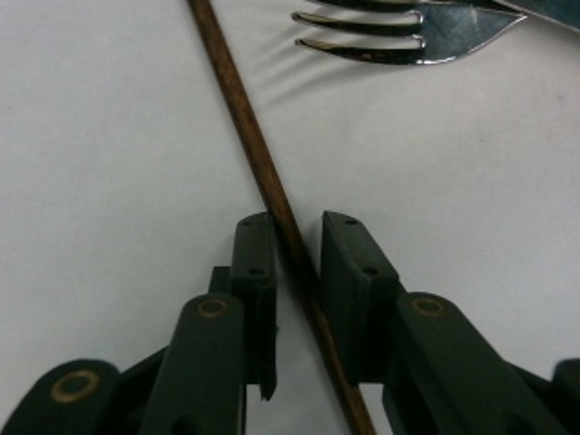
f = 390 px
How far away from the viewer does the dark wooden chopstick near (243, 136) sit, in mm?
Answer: 107 mm
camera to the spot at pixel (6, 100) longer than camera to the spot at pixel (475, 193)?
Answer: nope
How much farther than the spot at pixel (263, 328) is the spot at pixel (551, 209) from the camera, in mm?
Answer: 53 mm
